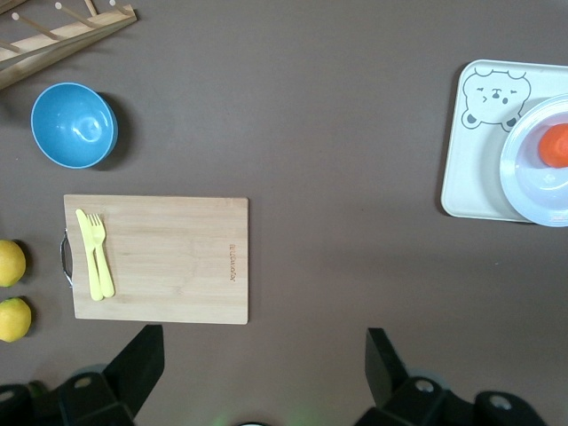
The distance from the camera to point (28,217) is 62.9 centimeters.
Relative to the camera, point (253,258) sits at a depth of 63.9 centimeters.
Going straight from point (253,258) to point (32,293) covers 43.1 centimeters.
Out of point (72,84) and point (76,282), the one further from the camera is point (76,282).
